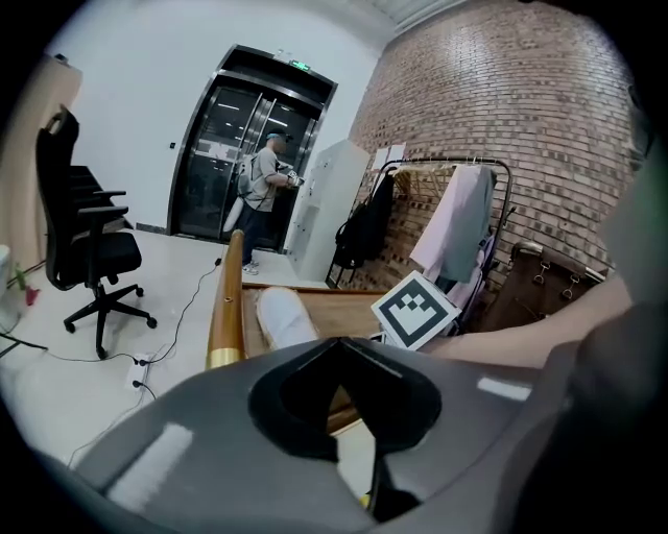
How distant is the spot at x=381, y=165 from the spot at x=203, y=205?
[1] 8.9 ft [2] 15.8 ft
1
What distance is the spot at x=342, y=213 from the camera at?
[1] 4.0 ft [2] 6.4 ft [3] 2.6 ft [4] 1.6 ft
2
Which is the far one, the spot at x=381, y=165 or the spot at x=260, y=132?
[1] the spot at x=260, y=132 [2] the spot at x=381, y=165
1
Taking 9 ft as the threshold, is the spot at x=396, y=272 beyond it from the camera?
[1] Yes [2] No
2
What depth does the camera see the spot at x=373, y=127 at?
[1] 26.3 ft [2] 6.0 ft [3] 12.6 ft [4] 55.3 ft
2
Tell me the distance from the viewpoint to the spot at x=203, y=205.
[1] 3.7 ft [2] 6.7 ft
2
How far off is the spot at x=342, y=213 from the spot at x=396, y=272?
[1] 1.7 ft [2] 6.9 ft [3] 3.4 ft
3
